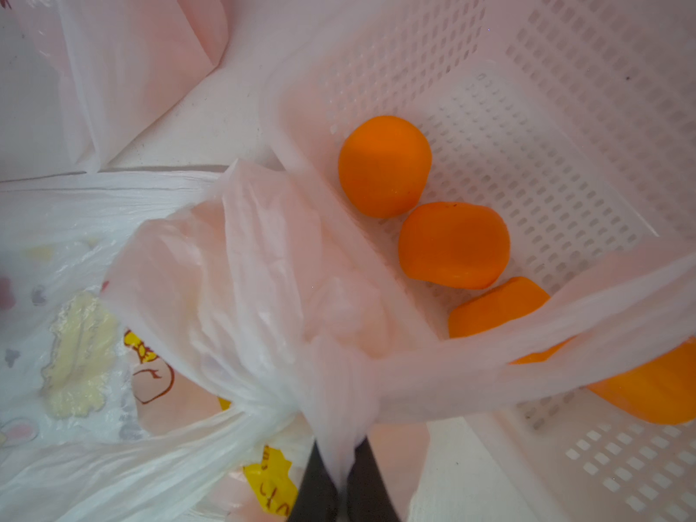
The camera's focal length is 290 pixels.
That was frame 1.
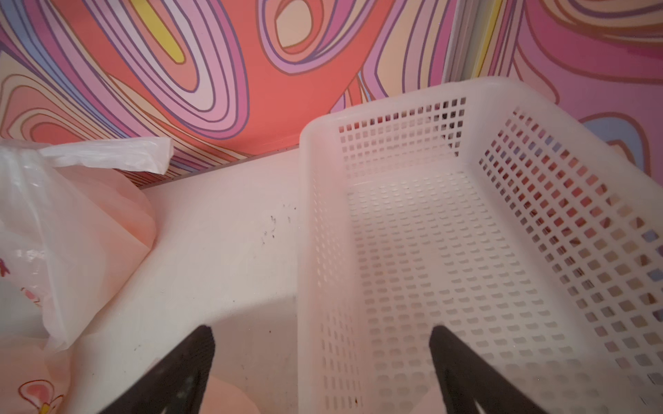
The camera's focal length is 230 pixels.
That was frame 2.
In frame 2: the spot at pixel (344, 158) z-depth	34.4 cm
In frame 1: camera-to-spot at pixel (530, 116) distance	28.8 cm
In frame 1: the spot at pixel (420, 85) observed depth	27.1 cm
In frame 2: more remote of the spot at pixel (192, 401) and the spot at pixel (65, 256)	the spot at pixel (65, 256)
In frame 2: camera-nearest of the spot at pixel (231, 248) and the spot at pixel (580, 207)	the spot at pixel (580, 207)
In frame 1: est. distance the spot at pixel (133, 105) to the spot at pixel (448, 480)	39.9 cm
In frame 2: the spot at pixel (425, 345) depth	22.7 cm
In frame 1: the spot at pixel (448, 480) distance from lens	23.9 cm
